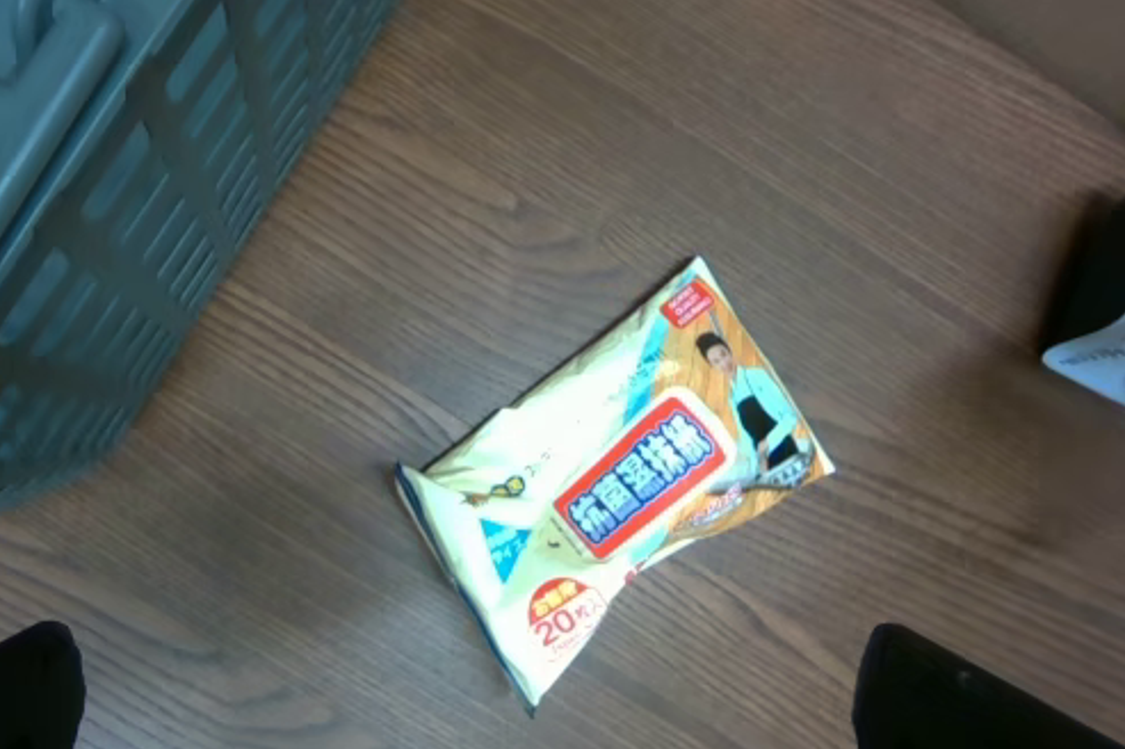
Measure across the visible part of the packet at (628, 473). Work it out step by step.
Actual span ≈ 19.9 cm
Opposite edges: (458, 593), (773, 373)
Apparent span = sqrt((773 - 458)^2 + (593 - 373)^2) = 384 px
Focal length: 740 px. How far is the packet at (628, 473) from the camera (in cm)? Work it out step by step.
Distance = focal length * actual span / apparent span = 740 * 19.9 / 384 = 38.3 cm
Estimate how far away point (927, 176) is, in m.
0.441
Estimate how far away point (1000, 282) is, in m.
0.441
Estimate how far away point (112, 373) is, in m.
0.269
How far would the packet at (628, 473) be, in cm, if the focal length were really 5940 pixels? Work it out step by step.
Distance = focal length * actual span / apparent span = 5940 * 19.9 / 384 = 307.8 cm
